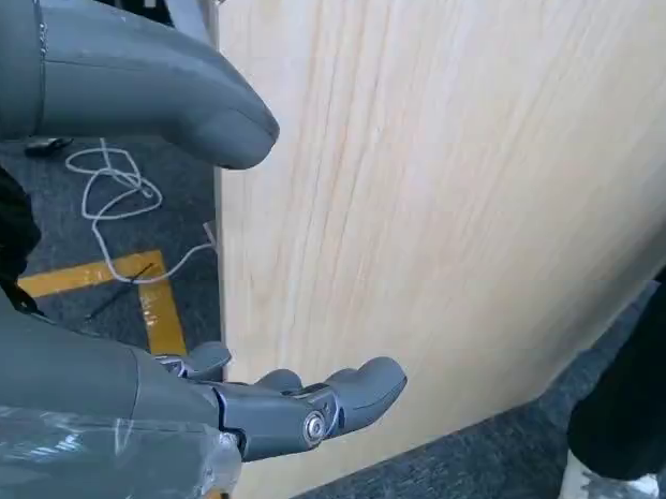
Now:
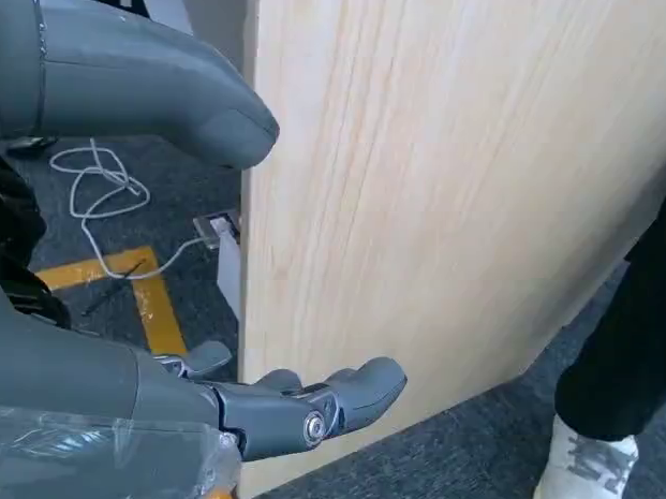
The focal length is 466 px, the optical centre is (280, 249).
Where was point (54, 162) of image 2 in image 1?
[69, 162]
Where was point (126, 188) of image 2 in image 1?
[138, 190]
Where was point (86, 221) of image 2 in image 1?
[97, 222]
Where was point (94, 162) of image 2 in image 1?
[106, 163]
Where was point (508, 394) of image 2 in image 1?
[521, 419]
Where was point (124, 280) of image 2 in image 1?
[131, 284]
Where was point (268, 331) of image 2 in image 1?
[252, 355]
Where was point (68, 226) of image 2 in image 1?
[78, 227]
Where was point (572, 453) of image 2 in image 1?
[585, 488]
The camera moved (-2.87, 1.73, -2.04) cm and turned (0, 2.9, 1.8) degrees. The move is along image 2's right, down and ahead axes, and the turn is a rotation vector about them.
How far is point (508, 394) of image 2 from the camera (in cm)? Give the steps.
Same point in image 1: (521, 419)
Lens distortion: small
Without the rotation = (521, 419) rotated by (0, -2.9, -1.8) degrees = (497, 408)
Parallax in y = 408 - 394 = 14 px
Pixels from centre = 408 - 249 = 159 px
Depth = (focal length × move down - pixels from centre × move ahead) / parallax = (466 × 1.73 - 159 × (-2.04)) / 14 = (806.18 - (-324.36)) / 14 = 1130.54 / 14 = 80.8 cm
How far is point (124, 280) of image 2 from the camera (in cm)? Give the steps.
Same point in image 1: (131, 284)
Lens distortion: small
Without the rotation = (131, 284) rotated by (0, -2.9, -1.8) degrees = (106, 290)
Parallax in x = 106 - 124 = -18 px
Pixels from centre = 106 - 280 = -174 px
Depth = (focal length × move right - pixels from centre × move ahead) / parallax = (466 × (-2.87) - (-174) × (-2.04)) / (-18) = (-1337.42 - 354.96) / (-18) = -1692.38 / (-18) = 94.0 cm
